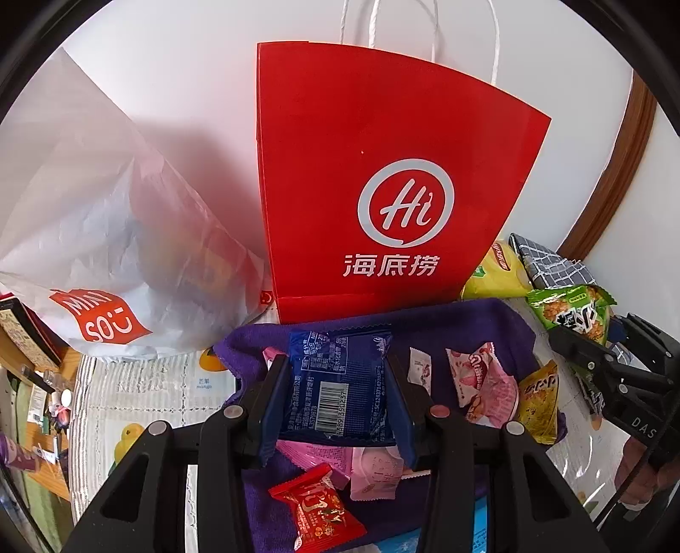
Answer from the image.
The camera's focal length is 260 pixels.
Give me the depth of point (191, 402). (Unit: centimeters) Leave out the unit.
21.9
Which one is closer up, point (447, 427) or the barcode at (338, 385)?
point (447, 427)
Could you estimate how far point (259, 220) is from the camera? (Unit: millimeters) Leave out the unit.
287
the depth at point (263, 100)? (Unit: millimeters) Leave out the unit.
114
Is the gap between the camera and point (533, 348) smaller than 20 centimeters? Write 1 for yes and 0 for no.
0
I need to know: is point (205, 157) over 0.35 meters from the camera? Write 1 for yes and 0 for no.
0
